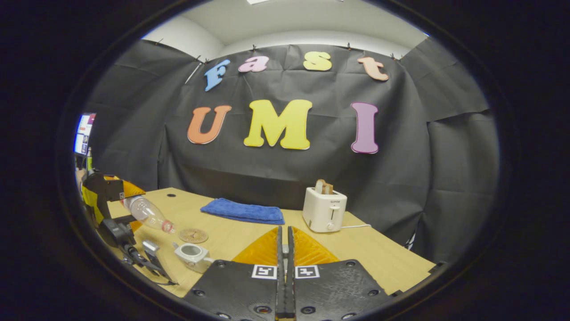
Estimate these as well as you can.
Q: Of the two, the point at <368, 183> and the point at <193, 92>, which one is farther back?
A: The point at <193, 92>
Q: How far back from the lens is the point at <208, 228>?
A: 45.0 cm
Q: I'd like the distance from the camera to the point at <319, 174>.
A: 70.5 cm
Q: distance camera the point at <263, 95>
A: 75.8 cm
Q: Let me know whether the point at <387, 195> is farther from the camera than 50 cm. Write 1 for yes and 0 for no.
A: 1
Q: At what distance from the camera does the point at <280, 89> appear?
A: 73.4 cm
